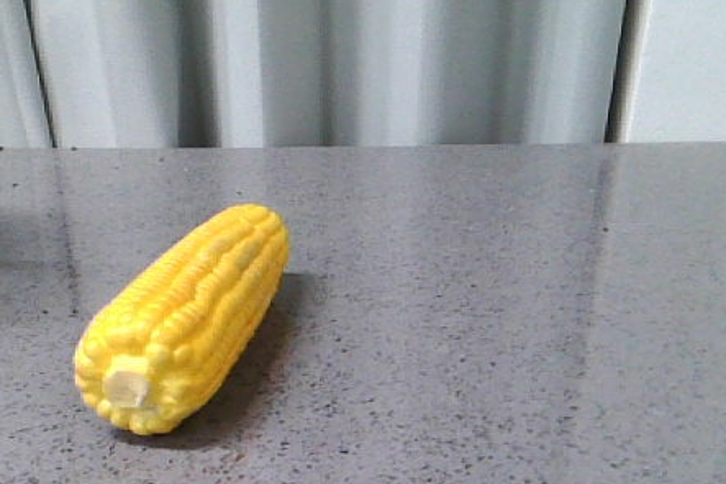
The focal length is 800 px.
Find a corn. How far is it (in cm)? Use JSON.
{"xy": [159, 350], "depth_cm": 25.4}
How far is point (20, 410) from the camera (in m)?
0.302
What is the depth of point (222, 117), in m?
0.676
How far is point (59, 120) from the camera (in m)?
0.686
